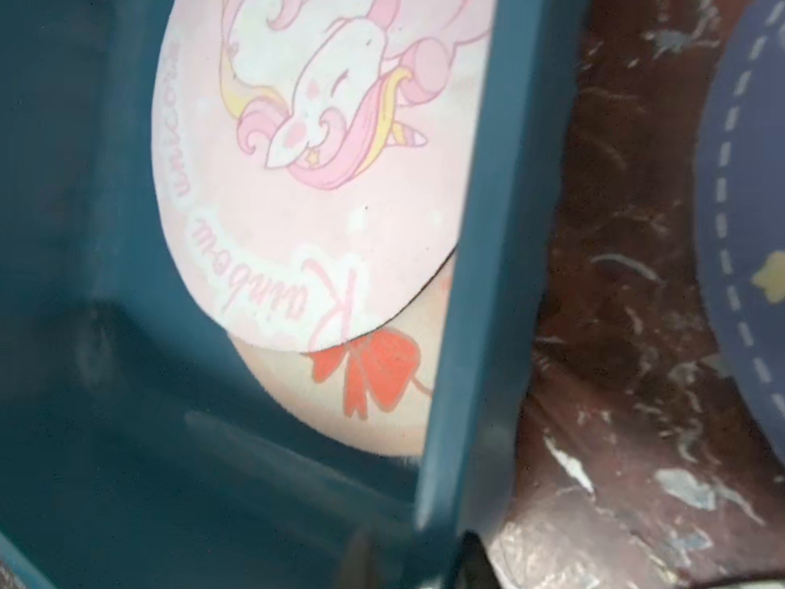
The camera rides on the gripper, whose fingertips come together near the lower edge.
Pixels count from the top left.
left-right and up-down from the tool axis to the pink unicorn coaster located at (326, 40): Left by 3cm, then up by 6cm.
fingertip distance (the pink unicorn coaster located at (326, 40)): 15cm.
